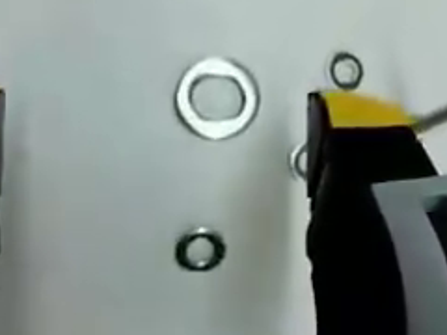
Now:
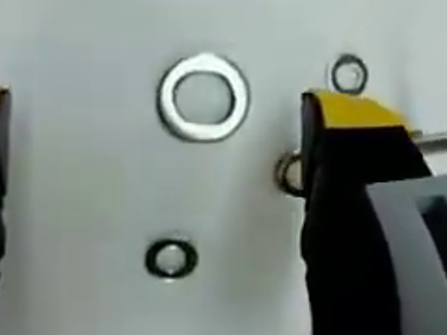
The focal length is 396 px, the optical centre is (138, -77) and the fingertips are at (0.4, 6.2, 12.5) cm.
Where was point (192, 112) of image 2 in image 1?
[207, 111]
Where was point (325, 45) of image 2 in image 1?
[322, 48]
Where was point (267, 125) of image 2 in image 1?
[275, 121]
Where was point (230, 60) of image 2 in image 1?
[238, 63]
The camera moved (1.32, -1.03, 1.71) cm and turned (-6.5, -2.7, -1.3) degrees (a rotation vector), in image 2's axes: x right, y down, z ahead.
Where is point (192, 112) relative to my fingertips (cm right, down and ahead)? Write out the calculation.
Match in image 1: (207, 111)
Lens distortion: large, but it mostly cancels out here
With the camera's turn undone = (207, 111) rotated by (6.5, 2.7, 1.3) degrees = (219, 62)
Disparity in y = 62 - 112 = -50 px
Pixels from centre = 62 - (-77) = 139 px
Depth = (focal length * move down - pixels from centre * move ahead) / disparity = (396 * (-1.03) - 139 * 1.71) / (-50) = (-407.88 - 237.69) / (-50) = -645.57 / (-50) = 12.9 cm
Right of the camera ~ 1.9 cm
Down from the camera ~ 6.7 cm
Offset = (right, down, depth) - fingertips = (1.9, 6.7, 12.9) - (0.4, 6.2, 12.5) = (1.5, 0.5, 0.4) cm
If I closed now, would that point be between the fingertips? yes
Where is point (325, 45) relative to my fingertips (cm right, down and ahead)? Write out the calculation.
Match in image 1: (322, 48)
Lens distortion: large, but it mostly cancels out here
With the camera's turn undone = (322, 48) rotated by (6.5, 2.7, 1.3) degrees = (337, 7)
Disparity in y = 7 - 45 = -38 px
Pixels from centre = 7 - (-77) = 84 px
Depth = (focal length * move down - pixels from centre * move ahead) / disparity = (396 * (-1.03) - 84 * 1.71) / (-38) = (-407.88 - 143.64) / (-38) = -551.52 / (-38) = 14.5 cm
Right of the camera ~ 7.7 cm
Down from the camera ~ 5.0 cm
Offset = (right, down, depth) - fingertips = (7.7, 5.0, 14.5) - (0.4, 6.2, 12.5) = (7.3, -1.2, 2.0) cm
If I closed now, would that point be between the fingertips? no
